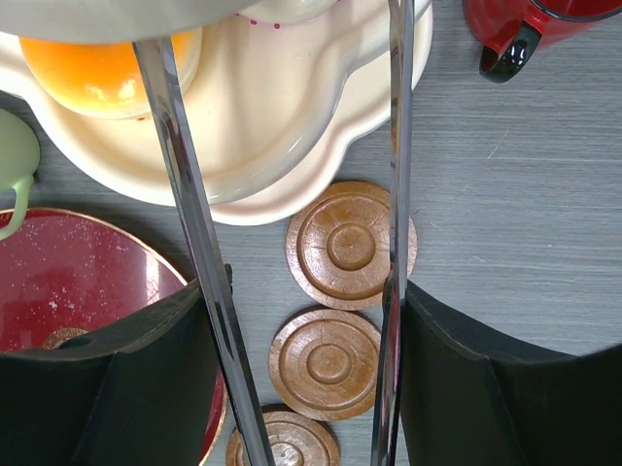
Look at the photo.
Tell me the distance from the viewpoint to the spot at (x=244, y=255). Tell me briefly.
Around 33.2 centimetres.

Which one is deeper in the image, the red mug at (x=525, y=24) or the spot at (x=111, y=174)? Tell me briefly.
The red mug at (x=525, y=24), I'd say.

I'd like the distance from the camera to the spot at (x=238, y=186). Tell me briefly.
16.6 centimetres from the camera.

